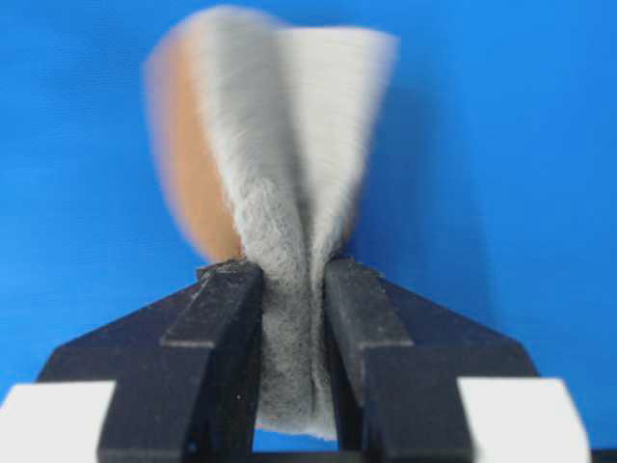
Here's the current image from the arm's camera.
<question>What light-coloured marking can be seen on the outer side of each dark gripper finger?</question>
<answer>There is a white patch on the outer side of each finger, near the bottom of the photo.</answer>
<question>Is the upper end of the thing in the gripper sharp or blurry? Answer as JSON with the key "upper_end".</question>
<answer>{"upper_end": "blurry"}</answer>
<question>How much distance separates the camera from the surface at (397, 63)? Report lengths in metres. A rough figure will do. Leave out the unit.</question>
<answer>0.17</answer>
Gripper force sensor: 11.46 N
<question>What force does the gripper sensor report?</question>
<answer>The gripper force sensor reports 11.46 N.</answer>
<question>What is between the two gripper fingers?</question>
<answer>A soft-looking, folded pale grey item with an orange-brown part is between the fingers.</answer>
